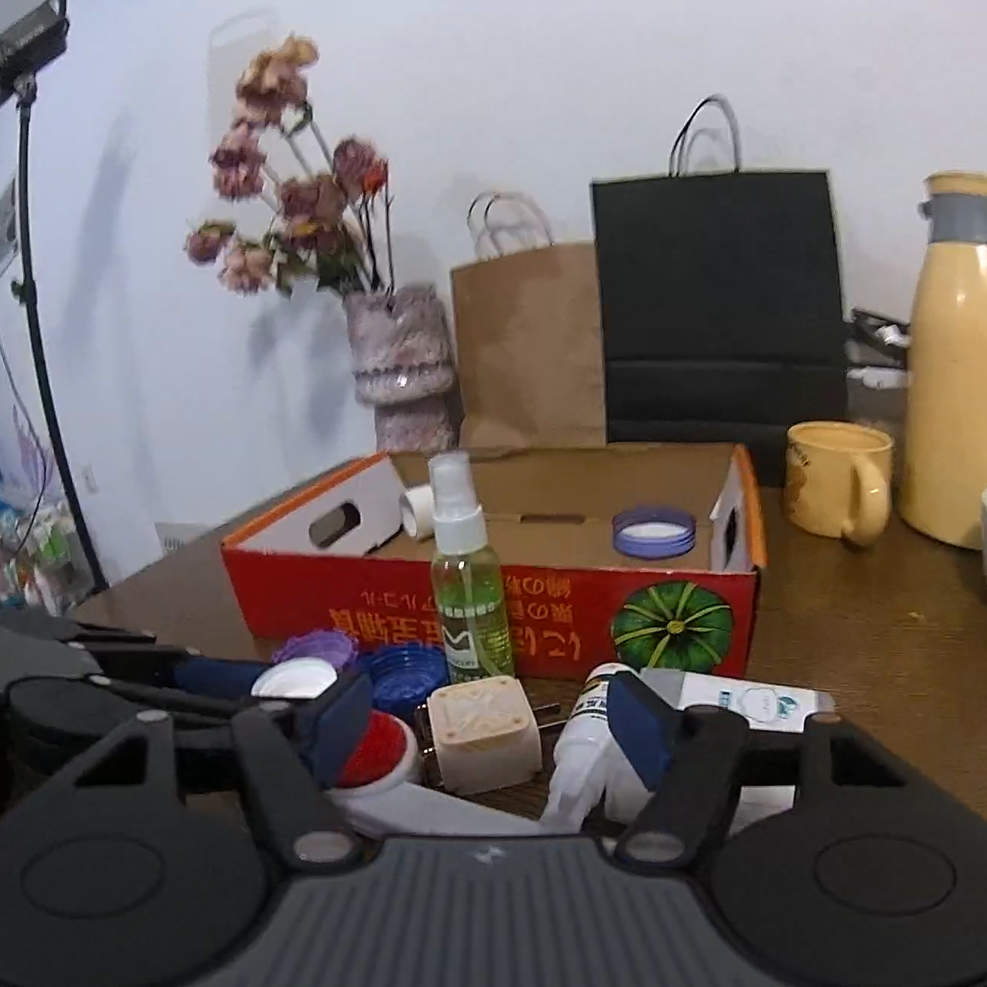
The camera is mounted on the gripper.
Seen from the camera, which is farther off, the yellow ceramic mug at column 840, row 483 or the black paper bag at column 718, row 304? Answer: black paper bag
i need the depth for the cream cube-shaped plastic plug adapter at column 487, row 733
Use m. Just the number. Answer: 0.220
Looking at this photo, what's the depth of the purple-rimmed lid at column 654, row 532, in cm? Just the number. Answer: 42.7
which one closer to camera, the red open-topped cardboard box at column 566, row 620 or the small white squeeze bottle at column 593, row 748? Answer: small white squeeze bottle
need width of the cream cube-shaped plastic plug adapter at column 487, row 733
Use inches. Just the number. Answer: 1.7
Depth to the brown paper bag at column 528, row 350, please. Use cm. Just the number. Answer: 63.7
